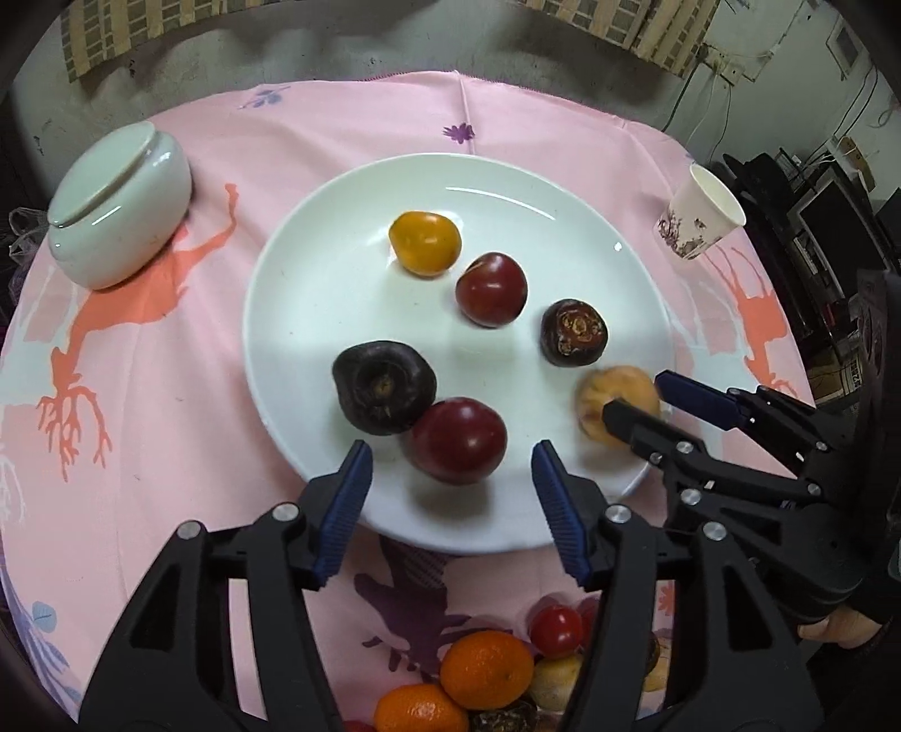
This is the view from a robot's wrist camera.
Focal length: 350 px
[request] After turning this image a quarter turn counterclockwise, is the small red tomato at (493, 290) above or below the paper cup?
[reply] Below
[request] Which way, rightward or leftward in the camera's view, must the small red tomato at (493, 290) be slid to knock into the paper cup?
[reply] Rightward
